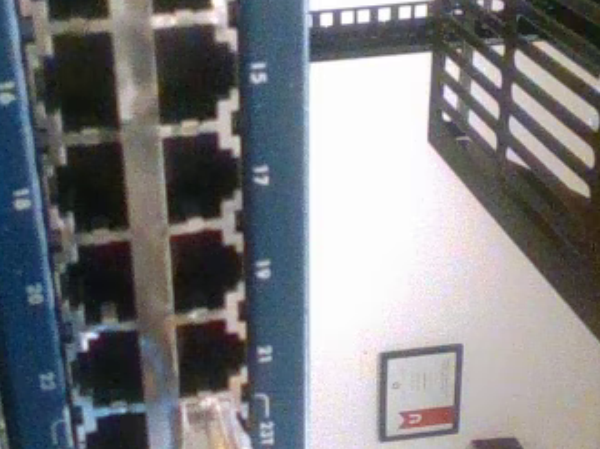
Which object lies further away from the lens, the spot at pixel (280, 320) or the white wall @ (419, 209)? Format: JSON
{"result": "white wall @ (419, 209)"}
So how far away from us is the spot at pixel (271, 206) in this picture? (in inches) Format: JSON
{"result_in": 5.8}
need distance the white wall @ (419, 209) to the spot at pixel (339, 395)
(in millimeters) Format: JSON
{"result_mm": 860}
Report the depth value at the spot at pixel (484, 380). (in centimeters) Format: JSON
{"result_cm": 461.5}
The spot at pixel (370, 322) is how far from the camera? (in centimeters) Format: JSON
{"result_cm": 422.9}
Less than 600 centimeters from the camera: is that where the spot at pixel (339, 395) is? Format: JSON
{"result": true}
